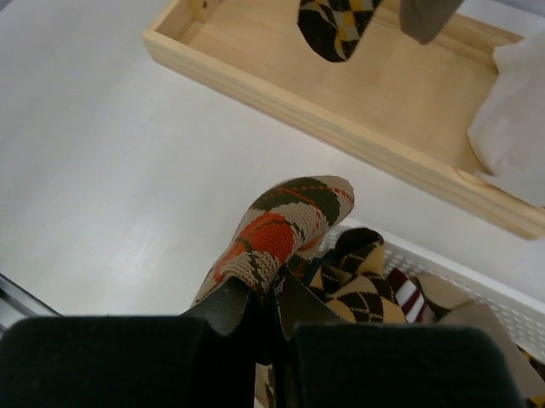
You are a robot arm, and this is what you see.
> Between pixel (335, 94) and pixel (178, 106), what's the distance in centimeters?
22.5
> am i right that pixel (100, 287) is further from camera than pixel (335, 94)
Yes or no?
No
> Give an estimate of the distance between pixel (462, 240) and pixel (100, 287). Report lengths in centimeters.
44.1
> From pixel (372, 128), how far is pixel (475, 75) in centimeters?
17.6
> Find which of pixel (178, 106) and pixel (541, 125) lies farther from the camera.
pixel (178, 106)
> Is pixel (462, 240) or is pixel (475, 75) the farther one from the camera?
pixel (475, 75)
> depth from camera for pixel (372, 128)
Report lengths in centimeters.
44.9
